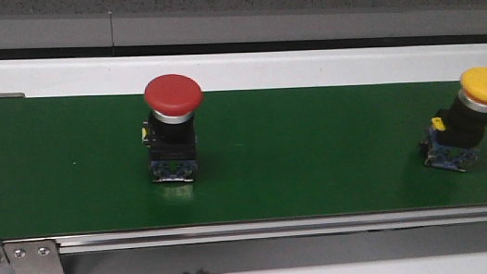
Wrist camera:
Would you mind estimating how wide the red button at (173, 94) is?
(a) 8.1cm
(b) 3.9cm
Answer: b
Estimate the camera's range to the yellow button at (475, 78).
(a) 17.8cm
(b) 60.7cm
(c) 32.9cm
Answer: c
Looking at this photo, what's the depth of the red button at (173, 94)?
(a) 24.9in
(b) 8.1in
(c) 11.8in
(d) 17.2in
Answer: c
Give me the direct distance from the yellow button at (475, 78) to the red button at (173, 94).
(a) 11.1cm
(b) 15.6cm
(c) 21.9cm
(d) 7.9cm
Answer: c
